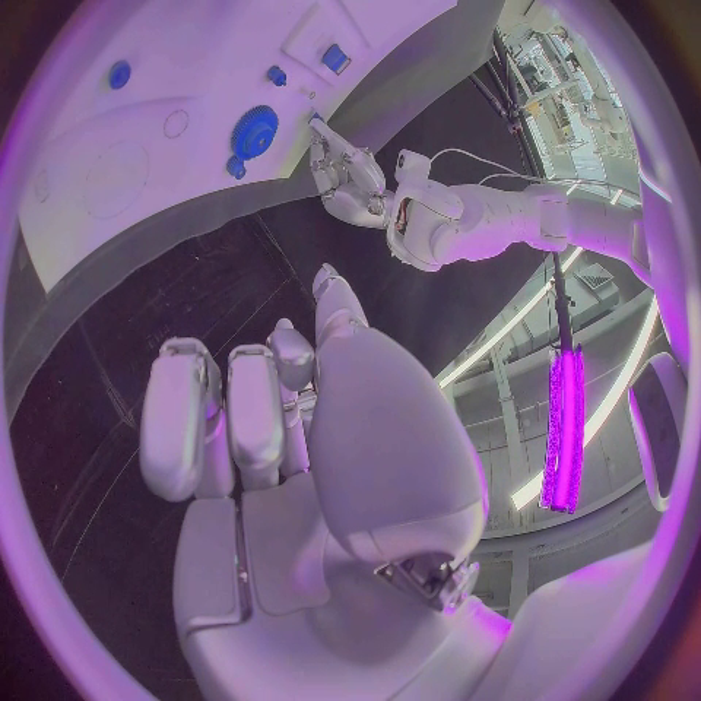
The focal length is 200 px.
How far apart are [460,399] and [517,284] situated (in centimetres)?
218.3

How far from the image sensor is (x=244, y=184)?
0.805 feet

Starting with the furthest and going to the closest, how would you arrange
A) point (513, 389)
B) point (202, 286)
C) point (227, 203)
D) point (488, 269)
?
1. point (513, 389)
2. point (488, 269)
3. point (202, 286)
4. point (227, 203)

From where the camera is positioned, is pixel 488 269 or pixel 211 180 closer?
pixel 211 180

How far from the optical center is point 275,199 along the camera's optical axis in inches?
14.61

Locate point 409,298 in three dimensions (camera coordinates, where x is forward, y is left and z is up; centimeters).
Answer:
(111.8, -38.4, 24.6)

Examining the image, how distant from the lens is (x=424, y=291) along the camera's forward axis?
109.5 centimetres

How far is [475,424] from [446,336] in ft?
6.760

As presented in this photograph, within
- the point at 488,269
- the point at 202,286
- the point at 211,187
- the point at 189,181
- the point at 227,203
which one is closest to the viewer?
the point at 189,181

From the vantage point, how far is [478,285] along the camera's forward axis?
1.065 m

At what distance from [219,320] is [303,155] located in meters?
0.619

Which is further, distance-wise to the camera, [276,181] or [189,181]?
[276,181]

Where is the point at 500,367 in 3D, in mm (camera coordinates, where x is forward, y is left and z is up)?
(2287, -2208, -192)

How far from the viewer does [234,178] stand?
0.701 ft

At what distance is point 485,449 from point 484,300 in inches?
86.07

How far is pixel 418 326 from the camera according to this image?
1.199 m

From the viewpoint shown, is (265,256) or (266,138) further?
(265,256)

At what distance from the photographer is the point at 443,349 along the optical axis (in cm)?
126.6

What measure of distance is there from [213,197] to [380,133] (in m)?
0.484

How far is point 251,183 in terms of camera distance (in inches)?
10.15

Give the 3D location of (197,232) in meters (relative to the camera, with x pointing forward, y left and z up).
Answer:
(0.240, 0.233, 0.150)

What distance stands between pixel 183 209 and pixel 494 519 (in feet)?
10.976

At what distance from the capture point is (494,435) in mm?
2266
